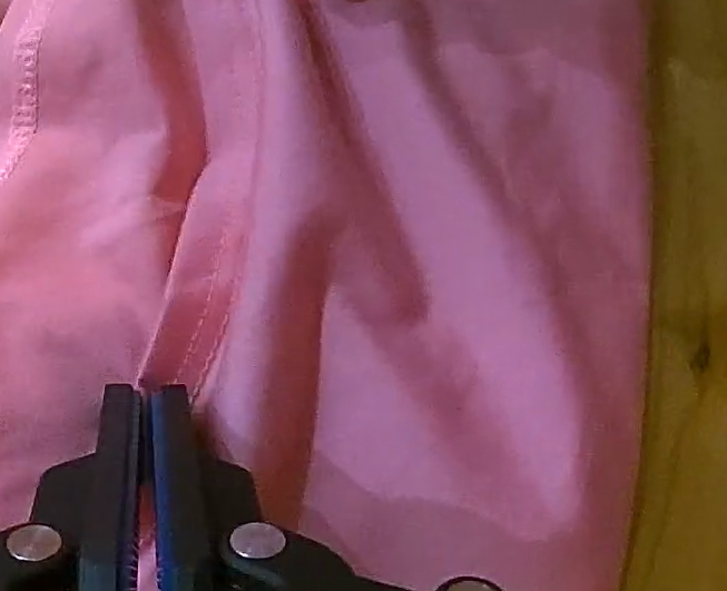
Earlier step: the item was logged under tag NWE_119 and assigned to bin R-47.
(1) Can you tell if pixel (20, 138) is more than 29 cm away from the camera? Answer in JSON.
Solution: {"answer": false}
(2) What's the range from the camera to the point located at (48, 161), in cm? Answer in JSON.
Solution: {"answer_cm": 14.6}
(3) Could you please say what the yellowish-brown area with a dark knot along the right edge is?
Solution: A wooden surface
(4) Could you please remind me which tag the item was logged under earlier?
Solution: The item was logged under tag NWE_119.
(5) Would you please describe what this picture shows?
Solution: A black gripper is positioned over a wrinkled piece of pink fabric with stitched seams, with a wooden surface visible along the right side.
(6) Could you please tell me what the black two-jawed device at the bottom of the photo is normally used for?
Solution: Gripping and holding objects
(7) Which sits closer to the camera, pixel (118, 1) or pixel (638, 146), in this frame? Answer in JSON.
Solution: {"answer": "pixel (118, 1)"}
